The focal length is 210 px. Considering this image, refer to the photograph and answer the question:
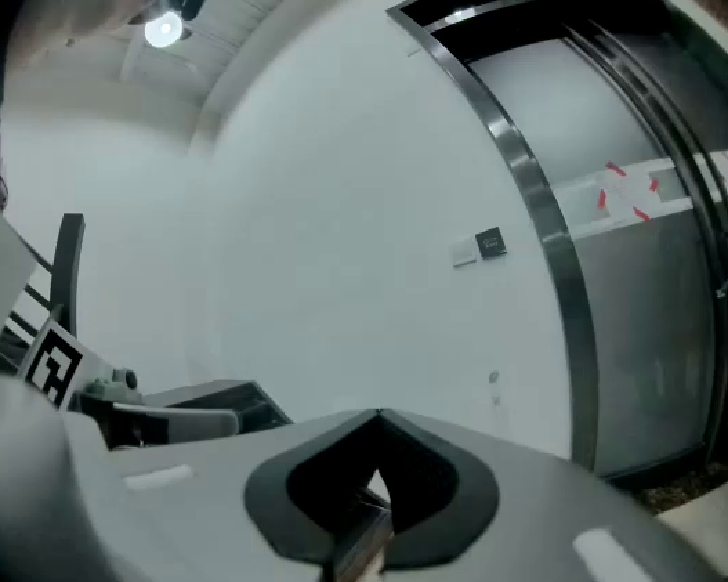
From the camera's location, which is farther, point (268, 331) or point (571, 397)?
point (268, 331)

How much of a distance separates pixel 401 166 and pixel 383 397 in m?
1.028

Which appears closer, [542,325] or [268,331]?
[542,325]

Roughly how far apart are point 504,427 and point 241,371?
6.403 ft

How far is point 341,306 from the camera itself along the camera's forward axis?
1.006 meters

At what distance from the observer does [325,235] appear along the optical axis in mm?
1070

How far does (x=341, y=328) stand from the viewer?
100.5 centimetres

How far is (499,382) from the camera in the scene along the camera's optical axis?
605mm

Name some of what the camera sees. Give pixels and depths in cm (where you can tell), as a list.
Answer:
- tall shiny metal lift doors (661, 303)
- white wall (330, 234): 104.9 cm
- small button plate (491, 245): 64.0 cm

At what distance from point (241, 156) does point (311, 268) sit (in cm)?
160.3

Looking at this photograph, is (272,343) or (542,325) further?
(272,343)

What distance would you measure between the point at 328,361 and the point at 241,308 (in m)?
0.975

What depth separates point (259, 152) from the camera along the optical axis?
59.08 inches

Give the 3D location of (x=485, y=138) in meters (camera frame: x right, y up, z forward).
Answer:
(0.451, 0.599, 0.635)

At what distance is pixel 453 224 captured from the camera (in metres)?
0.717

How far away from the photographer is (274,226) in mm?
1314

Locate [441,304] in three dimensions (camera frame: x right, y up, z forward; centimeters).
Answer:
(28.7, -5.0, 74.0)

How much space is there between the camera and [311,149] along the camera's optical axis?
114.8 cm
